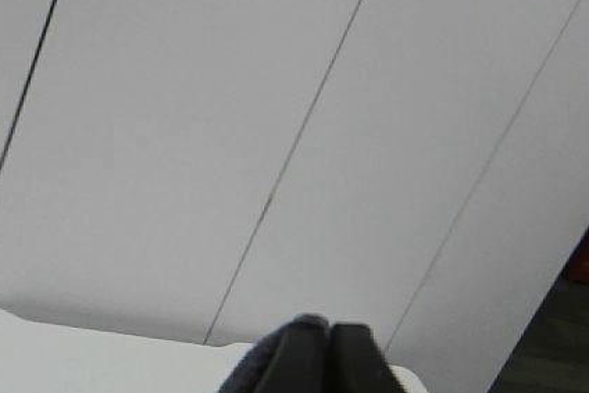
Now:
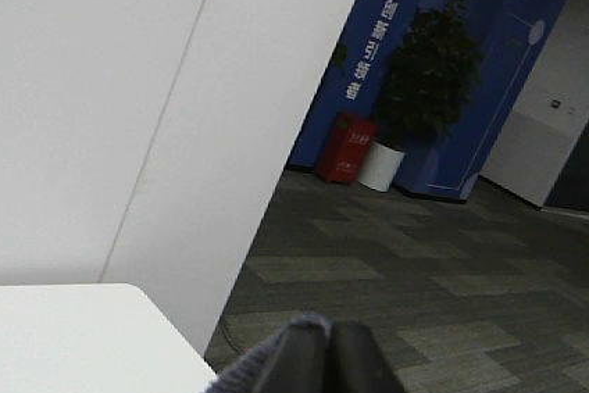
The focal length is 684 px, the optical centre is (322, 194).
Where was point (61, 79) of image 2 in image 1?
[385, 182]
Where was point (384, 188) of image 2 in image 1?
out of view
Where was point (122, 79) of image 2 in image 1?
[432, 184]
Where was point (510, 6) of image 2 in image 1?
out of view
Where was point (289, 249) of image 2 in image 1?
[527, 347]
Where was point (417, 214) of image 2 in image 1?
out of view
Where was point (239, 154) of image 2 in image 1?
[519, 259]
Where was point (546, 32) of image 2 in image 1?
out of view
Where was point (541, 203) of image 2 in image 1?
out of view
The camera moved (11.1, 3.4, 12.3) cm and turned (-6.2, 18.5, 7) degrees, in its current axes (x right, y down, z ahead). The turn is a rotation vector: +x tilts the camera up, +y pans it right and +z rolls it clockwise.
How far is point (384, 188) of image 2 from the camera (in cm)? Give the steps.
Same point in image 1: out of view, so can't triangulate
Depth by eye ≈ 592.7 cm
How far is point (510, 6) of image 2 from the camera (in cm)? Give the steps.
Same point in image 1: out of view, so can't triangulate
Depth by eye ≈ 620.1 cm
